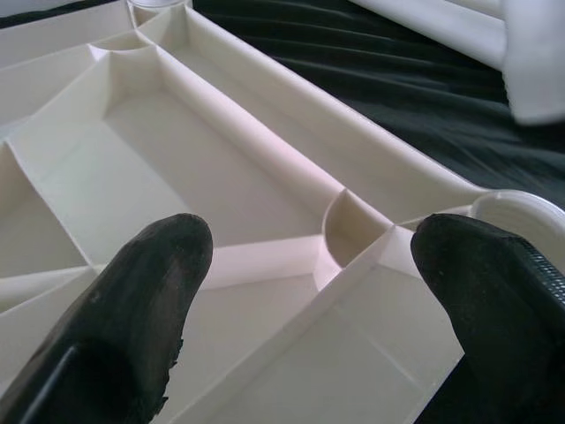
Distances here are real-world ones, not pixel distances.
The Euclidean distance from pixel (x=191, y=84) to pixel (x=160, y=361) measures 20.8cm.
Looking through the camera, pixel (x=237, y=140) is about 23.3cm away.
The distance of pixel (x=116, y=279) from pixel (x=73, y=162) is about 20.6cm.
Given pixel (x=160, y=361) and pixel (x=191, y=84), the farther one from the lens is pixel (x=191, y=84).
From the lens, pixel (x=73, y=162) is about 23.2cm away.
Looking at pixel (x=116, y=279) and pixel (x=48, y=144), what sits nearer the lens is pixel (x=116, y=279).
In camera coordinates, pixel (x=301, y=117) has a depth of 24.9cm.
